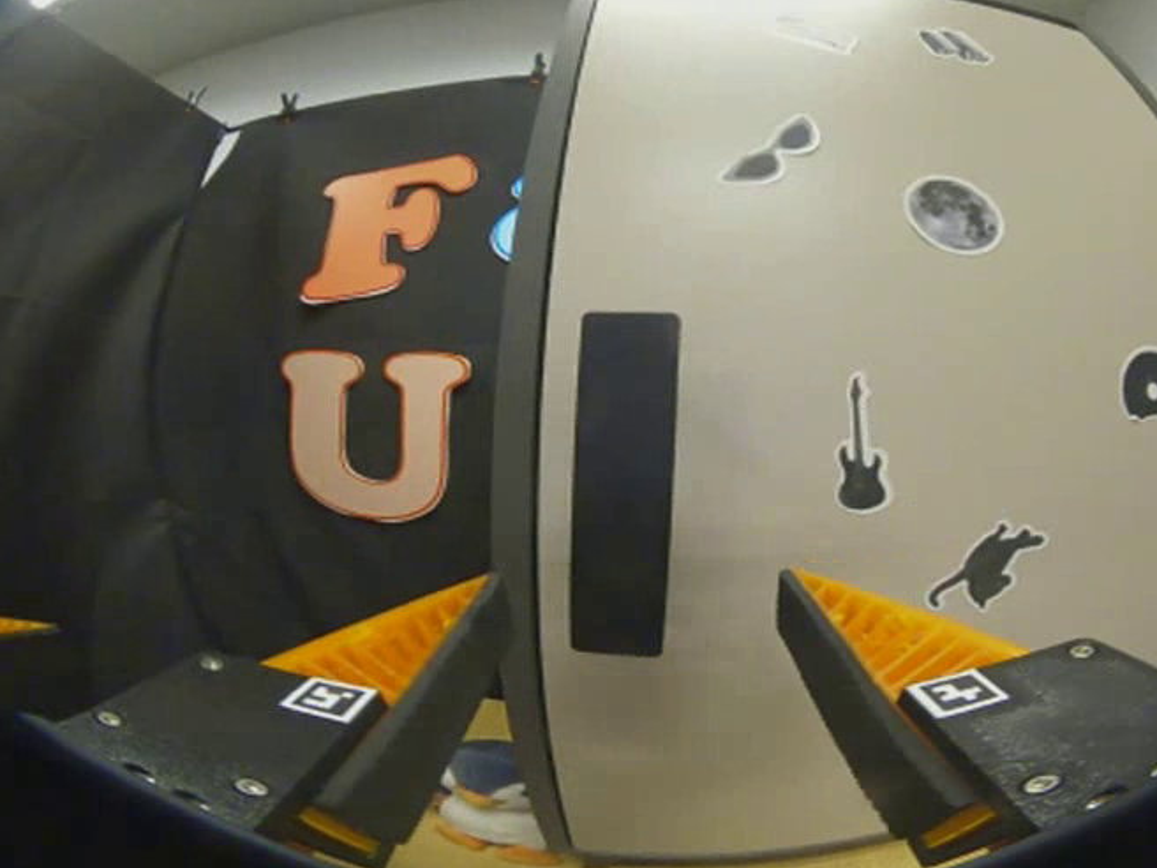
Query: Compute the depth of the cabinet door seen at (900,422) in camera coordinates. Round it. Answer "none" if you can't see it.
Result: About 20 centimetres
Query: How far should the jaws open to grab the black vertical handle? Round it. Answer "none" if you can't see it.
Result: About 4 centimetres
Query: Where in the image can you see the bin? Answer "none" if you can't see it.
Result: none
